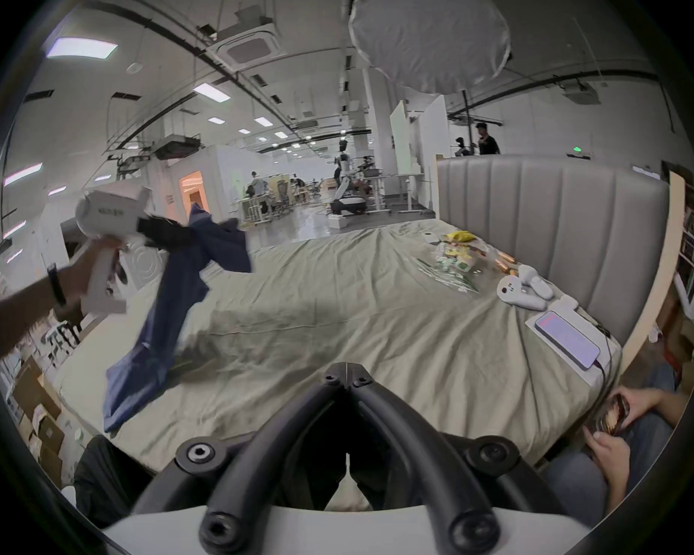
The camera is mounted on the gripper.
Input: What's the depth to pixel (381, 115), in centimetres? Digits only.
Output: 466.8
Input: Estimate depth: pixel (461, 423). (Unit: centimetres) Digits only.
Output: 21.8
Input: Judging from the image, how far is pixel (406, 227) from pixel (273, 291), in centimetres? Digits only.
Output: 75.5
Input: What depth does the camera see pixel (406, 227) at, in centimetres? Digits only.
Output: 107.1
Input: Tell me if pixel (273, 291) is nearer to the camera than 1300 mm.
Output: yes
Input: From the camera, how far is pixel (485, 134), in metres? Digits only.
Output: 2.743
